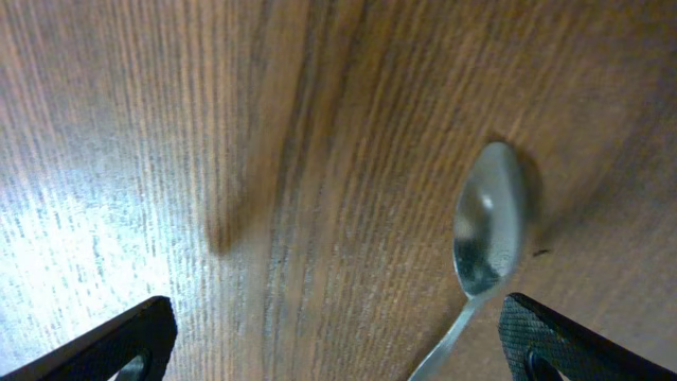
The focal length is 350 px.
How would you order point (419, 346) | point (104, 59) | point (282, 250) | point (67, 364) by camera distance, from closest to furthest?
1. point (67, 364)
2. point (104, 59)
3. point (282, 250)
4. point (419, 346)

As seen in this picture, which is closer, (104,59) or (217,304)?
(104,59)

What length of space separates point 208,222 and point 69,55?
0.171ft

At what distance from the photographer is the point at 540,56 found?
0.081 meters

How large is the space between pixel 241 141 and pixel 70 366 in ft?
0.188

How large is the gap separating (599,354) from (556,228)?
0.051 metres

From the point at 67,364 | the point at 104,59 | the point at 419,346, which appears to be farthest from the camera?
the point at 419,346

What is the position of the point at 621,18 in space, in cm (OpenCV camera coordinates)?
(6.4, -3.9, 7.7)

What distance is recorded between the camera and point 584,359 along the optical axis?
6.4 centimetres

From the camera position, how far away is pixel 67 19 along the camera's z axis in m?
0.076

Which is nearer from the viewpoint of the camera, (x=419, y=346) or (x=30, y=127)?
(x=30, y=127)

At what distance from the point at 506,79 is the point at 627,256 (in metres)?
0.076

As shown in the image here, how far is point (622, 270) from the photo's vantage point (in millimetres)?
112

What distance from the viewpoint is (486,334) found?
0.125 meters

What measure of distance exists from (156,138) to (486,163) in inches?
3.47

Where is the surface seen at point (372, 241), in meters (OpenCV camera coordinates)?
(0.010, 0.016, 0.105)

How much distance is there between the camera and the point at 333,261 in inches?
4.27

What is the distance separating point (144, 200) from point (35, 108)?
33 mm

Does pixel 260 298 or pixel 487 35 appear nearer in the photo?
pixel 487 35

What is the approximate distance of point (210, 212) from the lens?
10.0 centimetres

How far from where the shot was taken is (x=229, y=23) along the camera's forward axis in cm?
7.7

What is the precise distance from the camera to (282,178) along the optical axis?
0.095 m

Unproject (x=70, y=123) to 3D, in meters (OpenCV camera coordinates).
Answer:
(-0.068, -0.017, 0.087)
